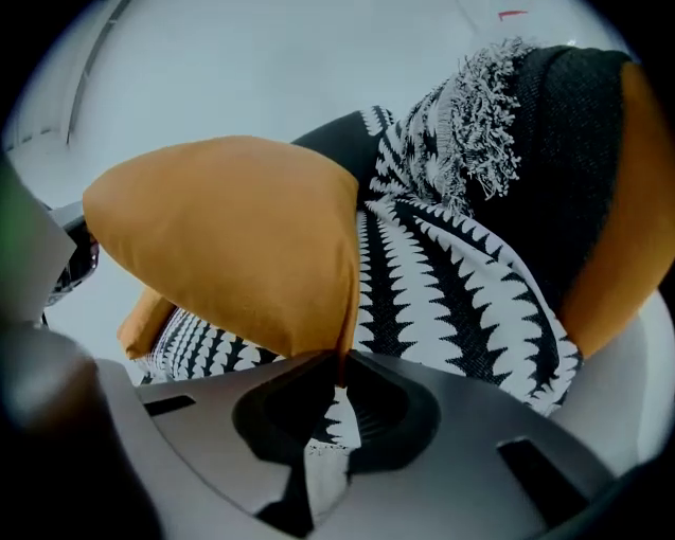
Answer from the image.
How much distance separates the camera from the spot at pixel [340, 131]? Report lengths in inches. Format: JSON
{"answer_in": 15.8}

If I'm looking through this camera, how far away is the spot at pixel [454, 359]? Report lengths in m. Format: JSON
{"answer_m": 0.088}

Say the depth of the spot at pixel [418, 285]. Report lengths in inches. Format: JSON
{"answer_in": 6.0}

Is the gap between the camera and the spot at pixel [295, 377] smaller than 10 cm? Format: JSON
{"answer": true}

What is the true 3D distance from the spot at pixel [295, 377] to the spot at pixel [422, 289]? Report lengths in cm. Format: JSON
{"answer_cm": 13.5}

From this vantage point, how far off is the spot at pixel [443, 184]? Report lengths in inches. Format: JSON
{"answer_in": 6.4}

